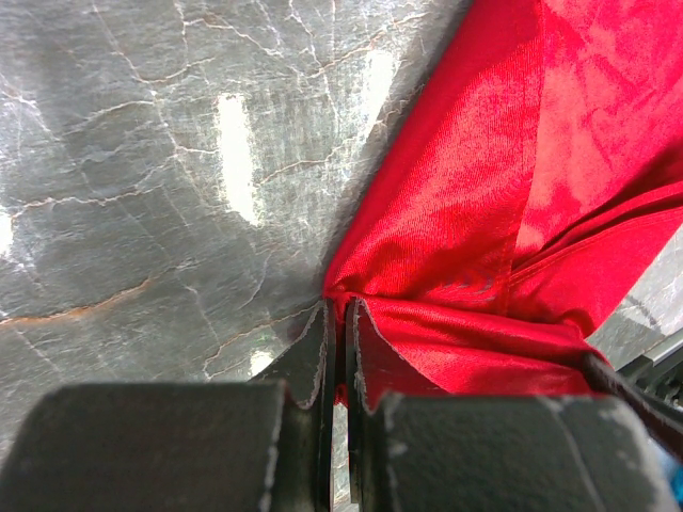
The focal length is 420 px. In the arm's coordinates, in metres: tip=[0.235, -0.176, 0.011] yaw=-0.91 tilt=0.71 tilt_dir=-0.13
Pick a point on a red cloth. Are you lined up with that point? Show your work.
Red cloth: at (525, 196)
Where the gripper would land if it went straight down: (335, 303)
Offset right in the image ≈ 0.084 m
Offset up in the image ≈ 0.031 m
Image right, in the arm's axes = (cos(yaw), sin(yaw)) = (cos(-0.91), sin(-0.91)) = (0.614, -0.790)
Image up, in the arm's axes = (-sin(yaw), cos(yaw)) = (0.790, 0.614)
Move = offset right × image right + offset up × image up = 0.084 × (0.614, -0.790) + 0.031 × (0.790, 0.614) = (0.076, -0.047) m
Goal = tip + move = (0.235, -0.176) + (0.076, -0.047) = (0.311, -0.223) m
Distance to move = √(0.076² + (-0.047)²) = 0.089 m
Lined up (within 0.02 m)? 0.089 ≥ 0.02, so no
